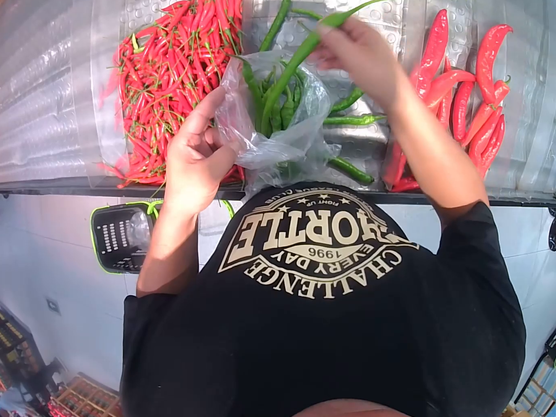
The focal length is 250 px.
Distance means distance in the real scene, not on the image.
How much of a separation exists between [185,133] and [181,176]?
48mm

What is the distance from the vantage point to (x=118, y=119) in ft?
1.581

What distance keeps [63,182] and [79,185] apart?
112 millimetres

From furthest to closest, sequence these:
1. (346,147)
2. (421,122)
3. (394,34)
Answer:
1. (346,147)
2. (394,34)
3. (421,122)

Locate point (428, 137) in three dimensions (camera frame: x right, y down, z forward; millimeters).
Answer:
(182, -85, 255)

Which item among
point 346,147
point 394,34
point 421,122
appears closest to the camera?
point 421,122

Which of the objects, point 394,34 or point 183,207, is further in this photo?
point 394,34

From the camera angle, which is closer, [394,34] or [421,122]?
[421,122]

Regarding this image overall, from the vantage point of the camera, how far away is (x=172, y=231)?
0.300 metres

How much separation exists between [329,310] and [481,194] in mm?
274

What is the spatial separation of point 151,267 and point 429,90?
0.565 metres

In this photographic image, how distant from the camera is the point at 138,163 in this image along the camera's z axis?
522 millimetres

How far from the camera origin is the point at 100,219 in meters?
1.164

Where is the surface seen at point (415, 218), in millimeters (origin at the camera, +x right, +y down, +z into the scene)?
(838, 69, 1358)

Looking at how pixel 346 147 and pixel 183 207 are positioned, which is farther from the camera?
pixel 346 147

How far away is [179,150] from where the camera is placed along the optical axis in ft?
0.855

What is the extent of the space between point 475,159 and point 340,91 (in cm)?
35.1

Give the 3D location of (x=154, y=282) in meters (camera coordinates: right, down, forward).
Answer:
(-0.183, 0.110, 0.324)

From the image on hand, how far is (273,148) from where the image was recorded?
1.060 ft

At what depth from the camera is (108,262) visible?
113.4cm

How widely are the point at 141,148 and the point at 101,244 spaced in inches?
40.47

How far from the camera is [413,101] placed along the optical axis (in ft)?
0.795

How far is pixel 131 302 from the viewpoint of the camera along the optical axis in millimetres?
327
